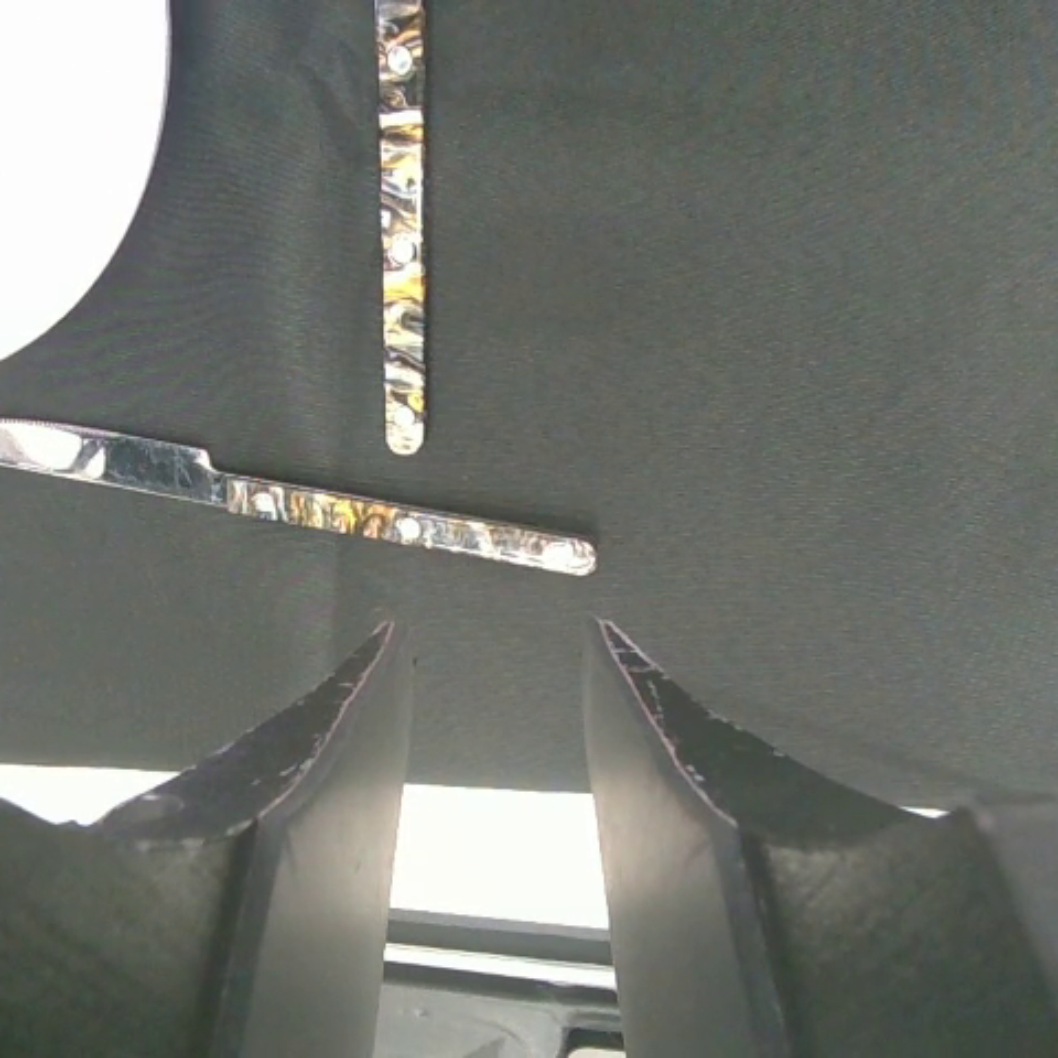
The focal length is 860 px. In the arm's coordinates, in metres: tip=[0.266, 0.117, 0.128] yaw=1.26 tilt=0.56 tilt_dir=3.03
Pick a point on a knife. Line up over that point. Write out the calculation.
Knife: at (157, 468)
Going straight down, the gripper lands at: (546, 477)
Error right in the image ≈ -0.122 m
Error up in the image ≈ 0.001 m
Image right, in the arm's axes = (cos(yaw), sin(yaw)) = (cos(1.26), sin(1.26)) = (0.306, 0.952)
Image up, in the arm's axes = (-sin(yaw), cos(yaw)) = (-0.952, 0.306)
Move = error right · image right + error up · image up = -0.122 · (0.306, 0.952) + 0.001 · (-0.952, 0.306) = (-0.038, -0.116) m
Goal = tip + move = (0.266, 0.117) + (-0.038, -0.116) = (0.228, 0.001) m
Distance to move = √((-0.038)² + (-0.116)²) = 0.122 m
Lined up before moving (within 0.02 m)? 0.122 ≥ 0.02, so no
